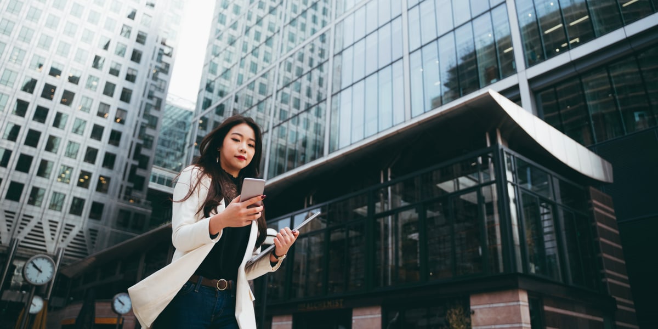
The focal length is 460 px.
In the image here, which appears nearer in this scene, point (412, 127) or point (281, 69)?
point (412, 127)

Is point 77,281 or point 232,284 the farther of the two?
point 77,281

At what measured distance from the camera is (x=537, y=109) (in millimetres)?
21484

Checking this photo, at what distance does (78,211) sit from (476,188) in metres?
47.7

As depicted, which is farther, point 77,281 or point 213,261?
point 77,281

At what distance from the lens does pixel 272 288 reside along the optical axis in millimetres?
21516

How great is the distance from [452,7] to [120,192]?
44684 mm

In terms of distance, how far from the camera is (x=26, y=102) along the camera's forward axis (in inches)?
1982

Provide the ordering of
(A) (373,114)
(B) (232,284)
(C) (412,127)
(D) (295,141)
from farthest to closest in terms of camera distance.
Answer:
(D) (295,141) → (A) (373,114) → (C) (412,127) → (B) (232,284)

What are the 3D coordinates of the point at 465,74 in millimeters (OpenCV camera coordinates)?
(7009, -4621, 23750)

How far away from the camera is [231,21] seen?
160ft

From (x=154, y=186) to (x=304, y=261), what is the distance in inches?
1982

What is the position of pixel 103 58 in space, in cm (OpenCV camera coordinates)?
(-2787, -1307, 5741)

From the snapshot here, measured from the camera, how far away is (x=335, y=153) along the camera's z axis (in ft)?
96.2

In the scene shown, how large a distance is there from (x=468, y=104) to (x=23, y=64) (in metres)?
54.0

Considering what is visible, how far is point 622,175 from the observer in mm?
18016

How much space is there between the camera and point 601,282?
1562cm

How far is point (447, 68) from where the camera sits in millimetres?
24609

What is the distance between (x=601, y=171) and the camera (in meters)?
17.3

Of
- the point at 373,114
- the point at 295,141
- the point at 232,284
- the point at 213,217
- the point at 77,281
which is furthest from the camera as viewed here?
the point at 77,281

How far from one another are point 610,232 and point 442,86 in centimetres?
1098

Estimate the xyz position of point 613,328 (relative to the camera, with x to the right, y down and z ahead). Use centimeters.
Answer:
(938, 540, 1529)

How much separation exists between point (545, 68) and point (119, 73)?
52376 mm
